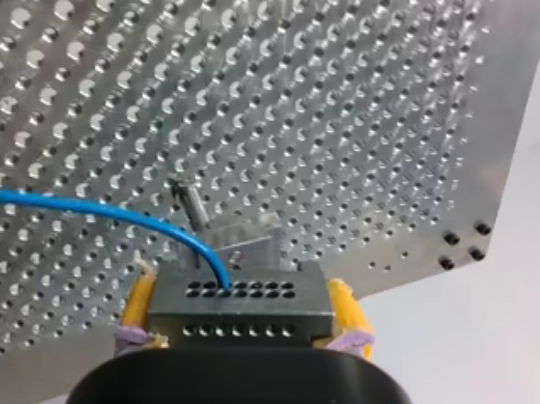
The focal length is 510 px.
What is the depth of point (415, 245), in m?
0.423
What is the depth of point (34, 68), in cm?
25.5
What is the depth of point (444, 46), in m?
0.318
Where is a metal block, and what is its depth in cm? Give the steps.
Location: (274, 311)
Edges: (151, 303), (328, 303)
Size in pixels = 328 − 151 = 177 px
Actual size ≈ 3.9 cm
Depth = focal length × actual size / size in pixels = 510 × 3.9 / 177 = 11.2 cm
